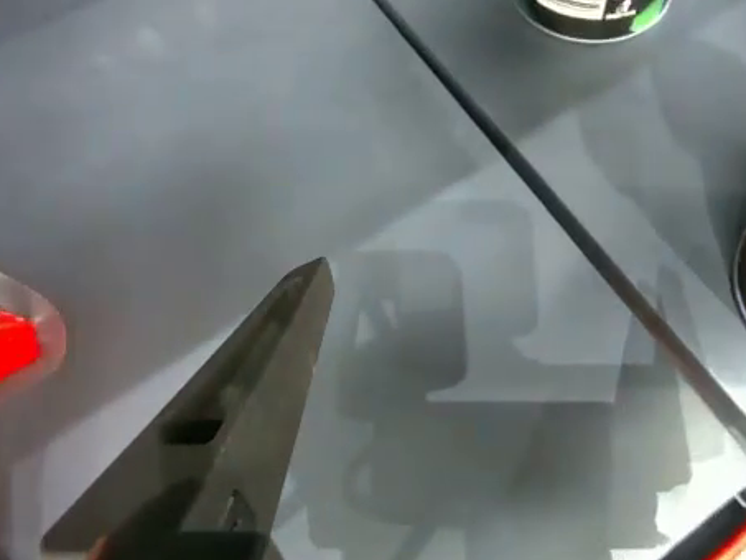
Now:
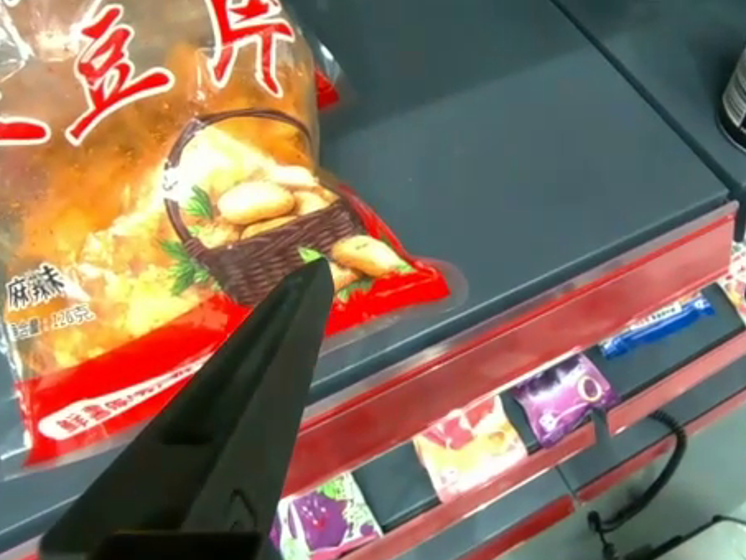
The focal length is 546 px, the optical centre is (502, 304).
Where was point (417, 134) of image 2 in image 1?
hidden
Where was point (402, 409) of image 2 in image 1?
out of view
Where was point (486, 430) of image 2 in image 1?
hidden
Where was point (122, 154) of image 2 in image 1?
out of view
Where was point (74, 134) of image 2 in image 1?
out of view
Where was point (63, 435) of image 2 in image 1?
out of view
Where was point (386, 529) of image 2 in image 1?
out of view
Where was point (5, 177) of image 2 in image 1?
out of view
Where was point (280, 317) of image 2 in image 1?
on the gripper
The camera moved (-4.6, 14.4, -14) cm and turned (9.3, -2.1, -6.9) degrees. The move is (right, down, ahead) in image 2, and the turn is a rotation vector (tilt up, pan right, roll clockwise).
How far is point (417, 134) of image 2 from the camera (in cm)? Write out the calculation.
Same point in image 1: hidden, so can't triangulate
Depth: about 30.3 cm
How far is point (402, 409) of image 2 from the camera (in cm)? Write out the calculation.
Same point in image 1: out of view, so can't triangulate
Depth: about 24.5 cm
